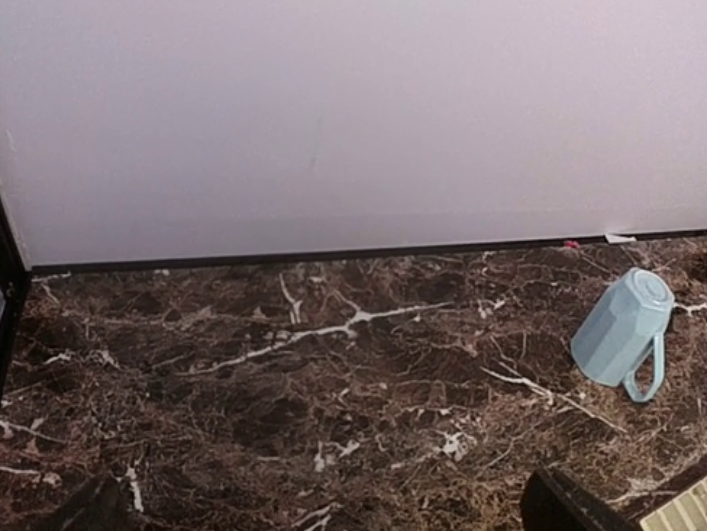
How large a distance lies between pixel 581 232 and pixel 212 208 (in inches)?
20.78

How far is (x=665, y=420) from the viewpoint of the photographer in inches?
17.74

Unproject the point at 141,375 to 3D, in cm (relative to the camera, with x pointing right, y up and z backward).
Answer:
(-18.8, -9.9, -41.0)

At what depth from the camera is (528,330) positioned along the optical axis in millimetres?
523

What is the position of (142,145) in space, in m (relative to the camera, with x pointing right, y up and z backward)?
(-0.203, 0.115, -0.442)

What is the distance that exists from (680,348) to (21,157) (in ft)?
2.57

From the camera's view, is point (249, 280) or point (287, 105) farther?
point (249, 280)

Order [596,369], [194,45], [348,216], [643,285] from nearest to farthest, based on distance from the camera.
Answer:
[194,45] → [643,285] → [596,369] → [348,216]

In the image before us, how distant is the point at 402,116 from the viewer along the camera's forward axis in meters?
0.49

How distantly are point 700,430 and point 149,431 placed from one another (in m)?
0.56

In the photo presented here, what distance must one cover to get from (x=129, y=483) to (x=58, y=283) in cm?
24.5

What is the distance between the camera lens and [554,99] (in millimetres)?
524

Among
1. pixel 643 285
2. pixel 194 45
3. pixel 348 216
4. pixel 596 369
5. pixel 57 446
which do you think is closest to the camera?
pixel 57 446

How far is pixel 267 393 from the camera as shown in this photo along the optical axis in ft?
1.38

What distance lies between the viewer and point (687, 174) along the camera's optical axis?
681mm

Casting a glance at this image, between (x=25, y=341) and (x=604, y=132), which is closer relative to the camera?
(x=25, y=341)

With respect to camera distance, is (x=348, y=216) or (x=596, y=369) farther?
(x=348, y=216)

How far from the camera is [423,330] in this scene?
0.50m

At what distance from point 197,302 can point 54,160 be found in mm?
207

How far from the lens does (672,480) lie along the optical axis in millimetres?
395

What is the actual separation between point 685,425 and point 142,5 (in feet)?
2.23

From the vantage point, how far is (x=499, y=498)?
37.5 centimetres

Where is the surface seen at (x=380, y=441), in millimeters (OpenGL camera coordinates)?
(24, -148, -402)
